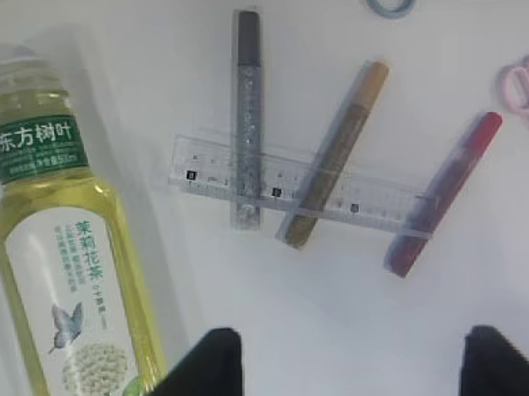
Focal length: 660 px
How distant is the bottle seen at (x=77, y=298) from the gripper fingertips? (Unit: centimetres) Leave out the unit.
23
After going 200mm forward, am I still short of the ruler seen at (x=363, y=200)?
Yes.
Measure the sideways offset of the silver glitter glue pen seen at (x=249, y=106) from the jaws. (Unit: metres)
0.06 left
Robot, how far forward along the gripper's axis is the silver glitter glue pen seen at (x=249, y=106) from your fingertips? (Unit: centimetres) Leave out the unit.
29
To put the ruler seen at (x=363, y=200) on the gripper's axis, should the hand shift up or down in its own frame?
down
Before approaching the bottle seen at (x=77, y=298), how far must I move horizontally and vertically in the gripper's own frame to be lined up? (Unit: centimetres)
13 left; 8 down
